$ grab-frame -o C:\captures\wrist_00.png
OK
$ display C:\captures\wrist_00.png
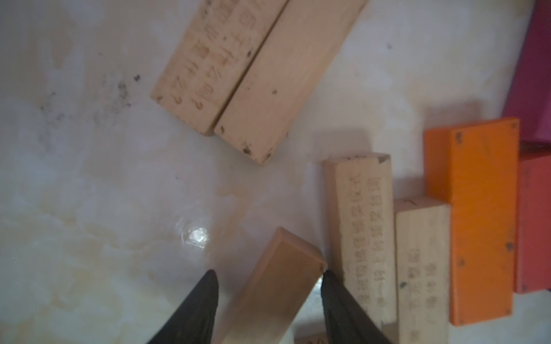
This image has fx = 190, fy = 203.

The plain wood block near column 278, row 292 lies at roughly 3.5 inches from the camera.
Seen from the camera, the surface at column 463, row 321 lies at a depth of 3.6 inches.
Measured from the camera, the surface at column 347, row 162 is 3.1 inches away.
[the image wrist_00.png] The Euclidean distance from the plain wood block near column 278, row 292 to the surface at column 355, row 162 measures 2.6 inches.
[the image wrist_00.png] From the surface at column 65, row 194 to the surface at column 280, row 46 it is 4.6 inches.
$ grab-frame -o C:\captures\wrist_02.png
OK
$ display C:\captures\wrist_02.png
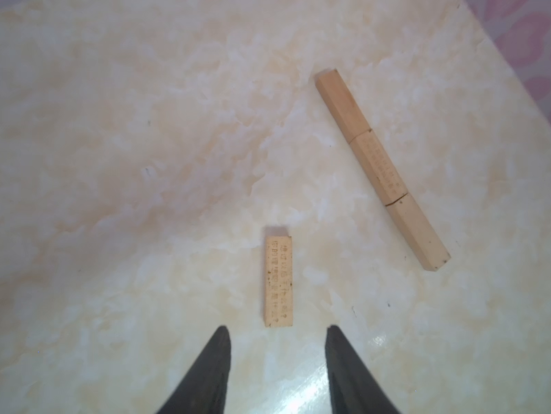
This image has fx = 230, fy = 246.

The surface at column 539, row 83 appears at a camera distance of 13.1 inches.
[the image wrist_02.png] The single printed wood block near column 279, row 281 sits 8.4 inches from the camera.
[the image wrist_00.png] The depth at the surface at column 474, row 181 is 3.2 inches.
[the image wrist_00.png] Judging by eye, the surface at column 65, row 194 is 3.6 inches from the camera.
